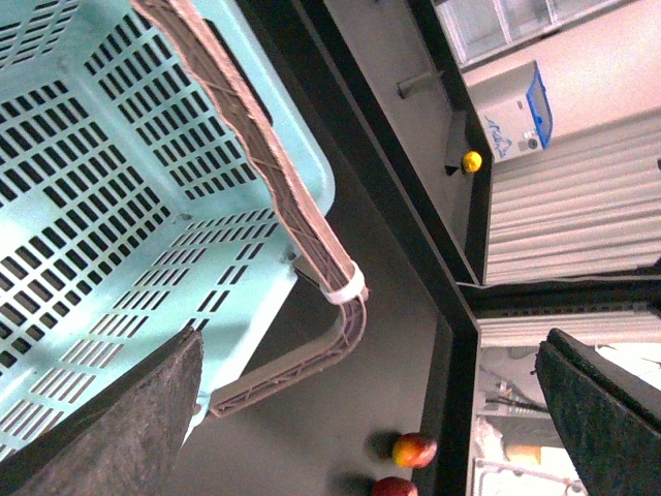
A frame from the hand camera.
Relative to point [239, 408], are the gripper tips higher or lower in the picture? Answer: Higher.
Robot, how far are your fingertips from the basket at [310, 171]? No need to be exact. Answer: 32 cm.
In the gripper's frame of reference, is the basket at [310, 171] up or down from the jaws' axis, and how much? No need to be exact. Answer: Down 7 cm.
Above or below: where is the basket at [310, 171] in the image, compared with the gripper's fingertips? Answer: Above.
